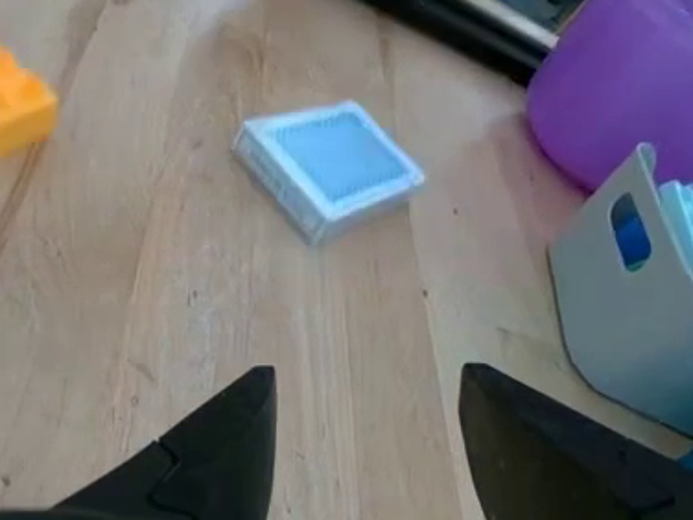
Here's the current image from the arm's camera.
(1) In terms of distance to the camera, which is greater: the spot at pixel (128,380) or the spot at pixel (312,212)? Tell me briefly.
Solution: The spot at pixel (312,212) is the more distant one.
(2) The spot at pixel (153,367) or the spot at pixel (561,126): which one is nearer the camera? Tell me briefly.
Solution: The spot at pixel (153,367) is in front.
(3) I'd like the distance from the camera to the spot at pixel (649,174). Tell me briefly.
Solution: Roughly 34.0 cm.
